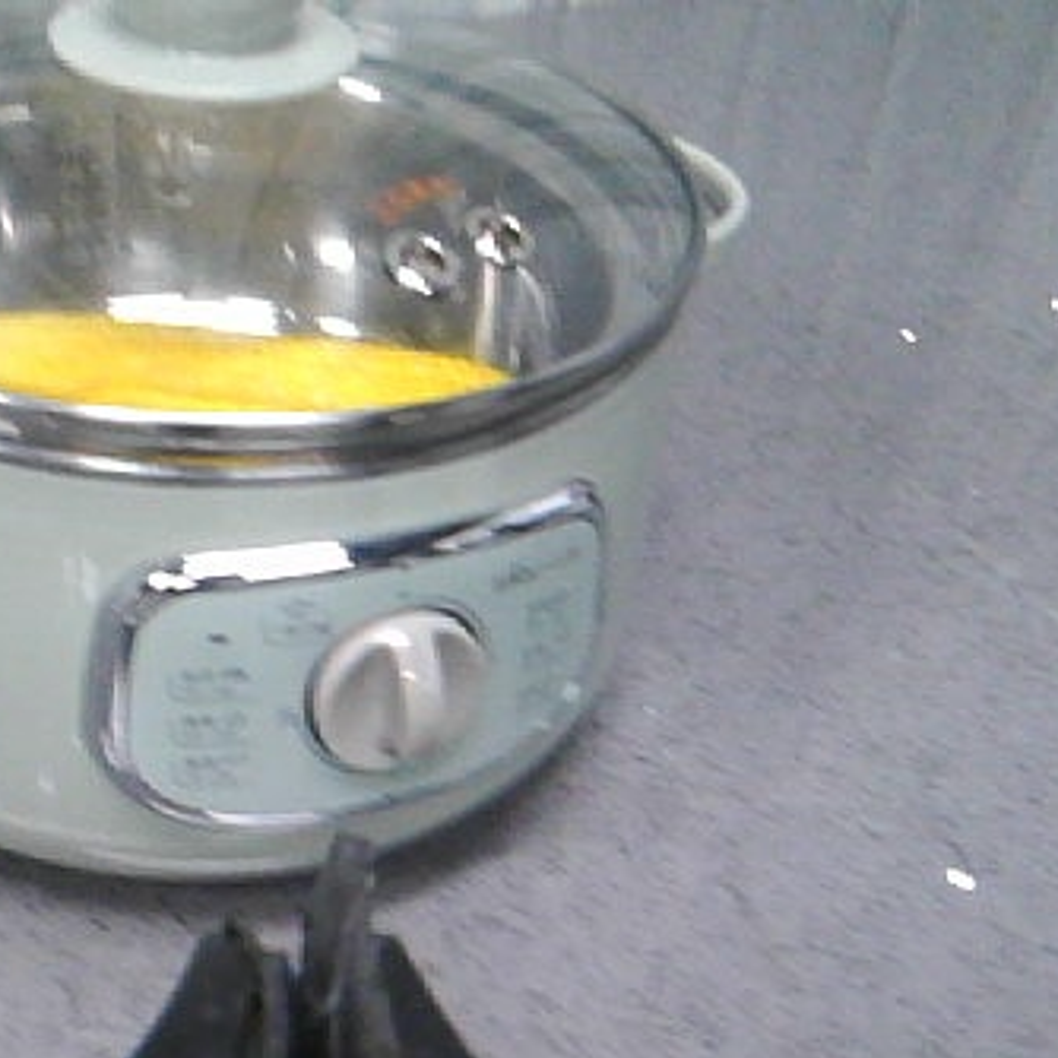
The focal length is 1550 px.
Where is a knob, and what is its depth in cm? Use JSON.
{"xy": [394, 695], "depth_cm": 31.3}
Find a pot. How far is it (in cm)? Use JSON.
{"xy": [140, 641], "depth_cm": 30.7}
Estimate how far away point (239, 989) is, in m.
0.11
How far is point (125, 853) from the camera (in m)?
0.35
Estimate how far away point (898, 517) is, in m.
0.52
